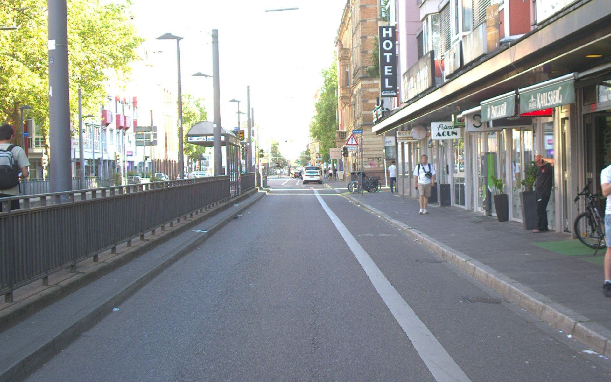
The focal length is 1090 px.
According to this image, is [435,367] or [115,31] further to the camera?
[115,31]

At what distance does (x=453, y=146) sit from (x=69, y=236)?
26.6m

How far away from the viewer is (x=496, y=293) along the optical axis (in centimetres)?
1342

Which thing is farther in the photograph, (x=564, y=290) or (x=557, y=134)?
(x=557, y=134)

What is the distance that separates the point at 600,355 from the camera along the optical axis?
8.99 meters

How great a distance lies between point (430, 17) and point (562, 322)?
109 ft

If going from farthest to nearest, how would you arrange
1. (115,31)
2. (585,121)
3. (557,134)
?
(115,31) → (557,134) → (585,121)

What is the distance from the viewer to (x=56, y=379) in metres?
7.85

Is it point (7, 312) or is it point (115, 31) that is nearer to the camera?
point (7, 312)

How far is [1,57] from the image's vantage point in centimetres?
7020

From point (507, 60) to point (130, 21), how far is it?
56.9 m

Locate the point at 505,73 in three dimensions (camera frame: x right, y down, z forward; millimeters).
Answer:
(4168, -2338, 22524)

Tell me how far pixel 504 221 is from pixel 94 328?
15.8 meters

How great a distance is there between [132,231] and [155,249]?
1150 millimetres

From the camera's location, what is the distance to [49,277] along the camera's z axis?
455 inches

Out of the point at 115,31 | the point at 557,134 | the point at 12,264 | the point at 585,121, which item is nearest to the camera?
the point at 12,264

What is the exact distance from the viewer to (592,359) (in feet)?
28.9

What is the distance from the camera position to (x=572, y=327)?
10485 mm

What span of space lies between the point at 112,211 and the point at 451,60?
19.0 meters

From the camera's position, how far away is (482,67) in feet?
79.5

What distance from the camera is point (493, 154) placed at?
29.2 m

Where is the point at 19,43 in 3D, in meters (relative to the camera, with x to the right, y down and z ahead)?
(-18.34, -9.22, 70.45)

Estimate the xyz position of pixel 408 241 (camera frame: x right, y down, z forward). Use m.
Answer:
(2.09, 1.08, 21.69)
